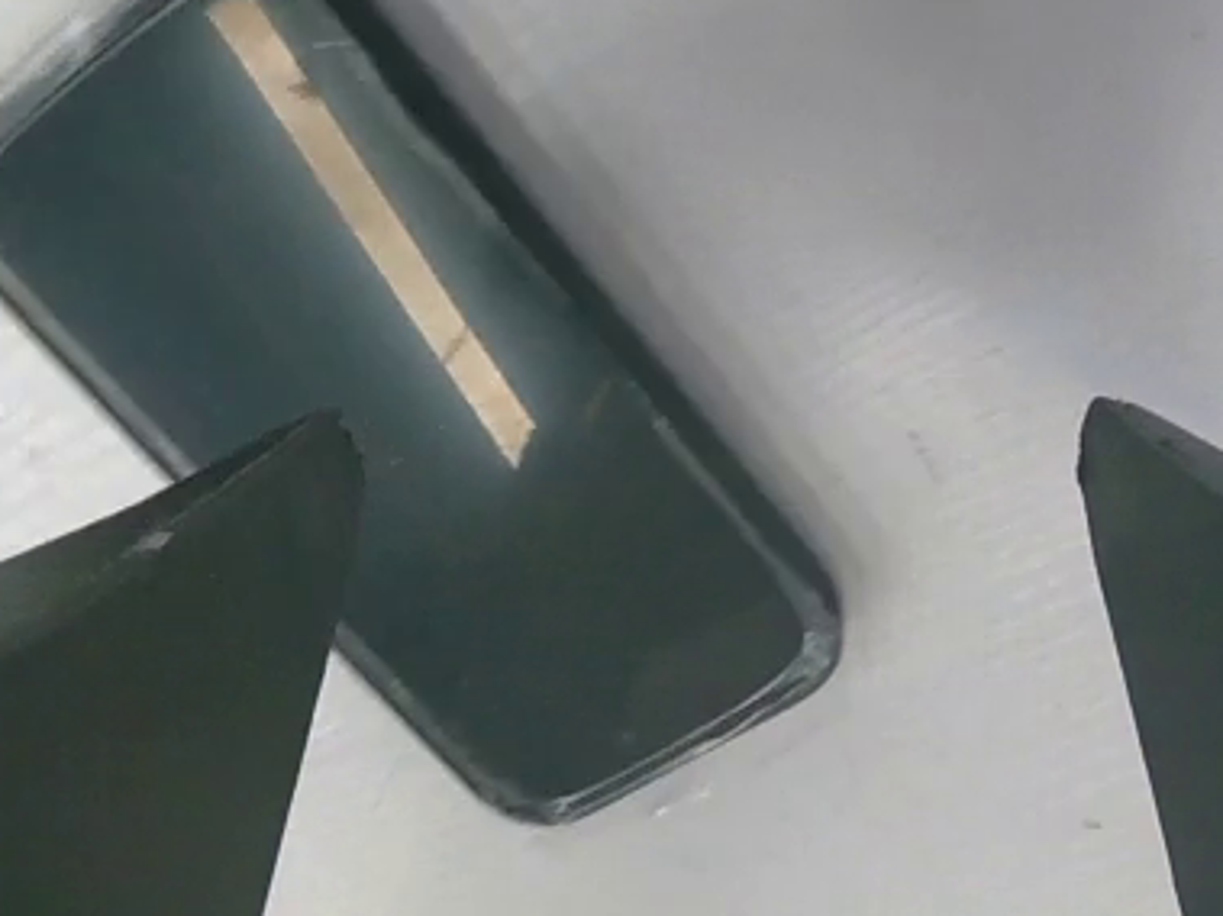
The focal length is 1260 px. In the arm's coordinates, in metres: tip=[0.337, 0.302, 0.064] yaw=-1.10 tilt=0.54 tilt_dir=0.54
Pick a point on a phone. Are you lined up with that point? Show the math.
Phone: at (243, 211)
Where the gripper would land: (737, 290)
Gap right in the image ≈ -0.074 m
Gap up in the image ≈ 0.016 m
Image right, in the arm's axes = (cos(yaw), sin(yaw)) = (cos(-1.10), sin(-1.10)) = (0.454, -0.891)
Image up, in the arm's axes = (-sin(yaw), cos(yaw)) = (0.891, 0.454)
Move = gap right × image right + gap up × image up = -0.074 × (0.454, -0.891) + 0.016 × (0.891, 0.454) = (-0.019, 0.073) m
Goal = tip + move = (0.337, 0.302) + (-0.019, 0.073) = (0.318, 0.375) m
Length of the move = √((-0.019)² + 0.073²) = 0.075 m
Lined up (within 0.02 m)? 0.075 ≥ 0.02, so no
